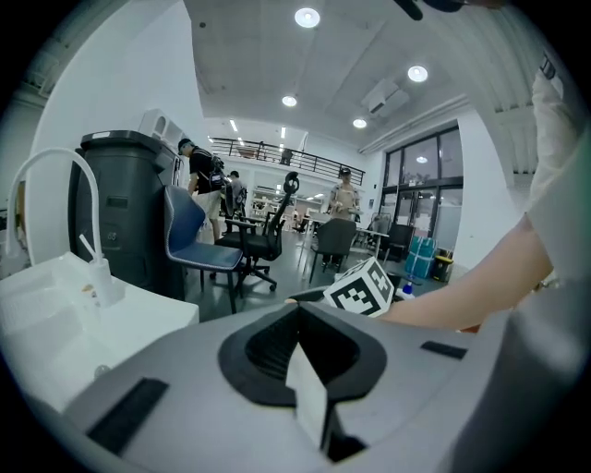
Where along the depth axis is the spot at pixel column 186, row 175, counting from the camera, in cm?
It's 207.4 centimeters away.
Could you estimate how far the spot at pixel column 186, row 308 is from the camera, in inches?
The camera is 9.8 inches from the spot at pixel column 186, row 308.
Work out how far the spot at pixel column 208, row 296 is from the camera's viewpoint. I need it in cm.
Approximately 94.6 centimeters.
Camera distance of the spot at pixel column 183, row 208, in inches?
27.1 inches or so.
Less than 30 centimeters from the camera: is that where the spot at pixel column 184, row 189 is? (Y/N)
N
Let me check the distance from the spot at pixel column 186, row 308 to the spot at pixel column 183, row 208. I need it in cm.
roughly 69.5 centimeters
